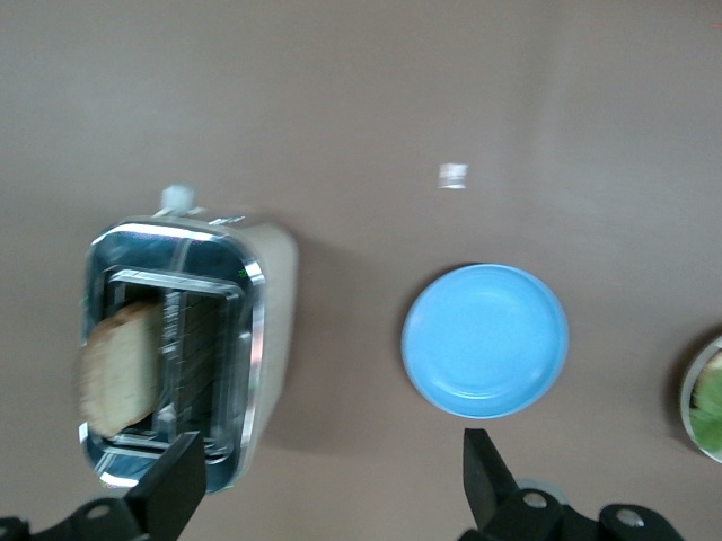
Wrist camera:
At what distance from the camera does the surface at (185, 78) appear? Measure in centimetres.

50.2 centimetres

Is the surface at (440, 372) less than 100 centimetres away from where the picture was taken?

yes

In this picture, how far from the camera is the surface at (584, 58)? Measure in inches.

19.6 inches

